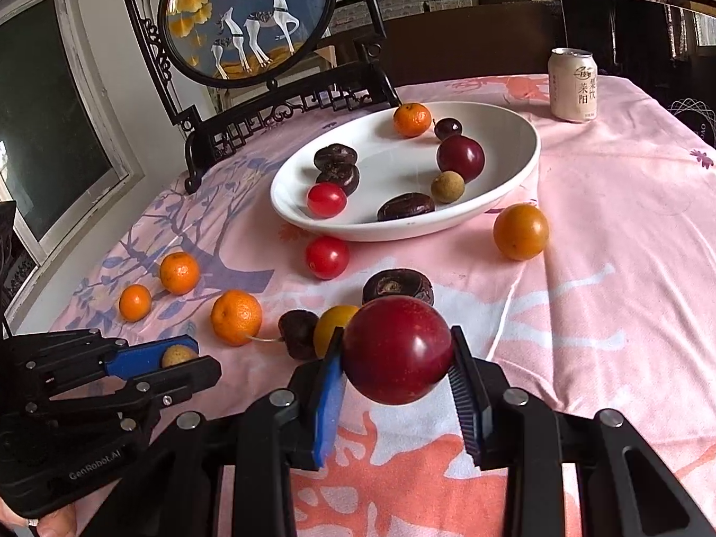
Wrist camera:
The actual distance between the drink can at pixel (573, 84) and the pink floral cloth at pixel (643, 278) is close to 269 mm.
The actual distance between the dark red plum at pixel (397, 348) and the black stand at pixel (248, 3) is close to 559 mm.
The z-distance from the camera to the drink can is 312 mm.
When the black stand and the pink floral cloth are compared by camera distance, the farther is the black stand.
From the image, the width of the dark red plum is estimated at 37 mm.
